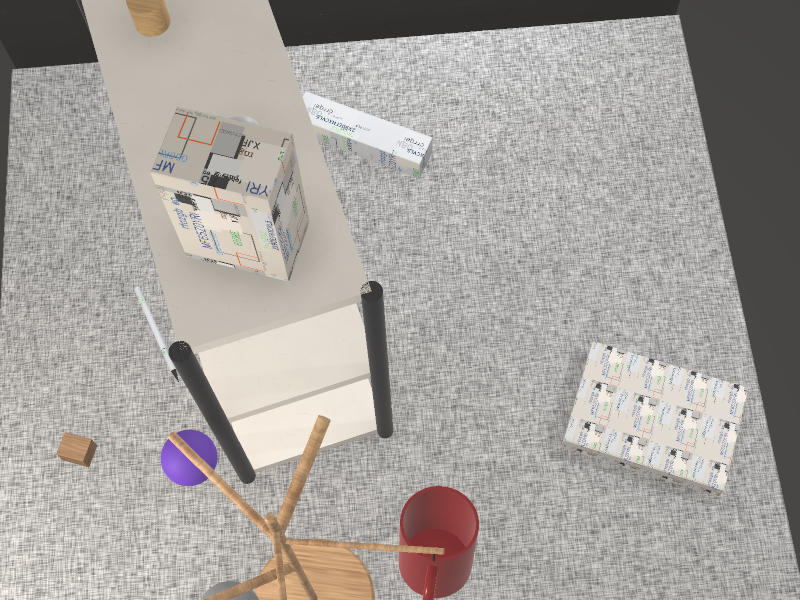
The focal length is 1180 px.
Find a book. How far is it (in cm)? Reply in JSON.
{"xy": [656, 419], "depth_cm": 142.7}
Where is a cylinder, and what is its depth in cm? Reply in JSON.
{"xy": [149, 16], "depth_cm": 113.6}
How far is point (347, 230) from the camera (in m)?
1.079
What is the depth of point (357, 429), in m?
1.445
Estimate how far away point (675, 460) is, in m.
1.407
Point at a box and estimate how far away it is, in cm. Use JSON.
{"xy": [368, 135], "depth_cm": 157.7}
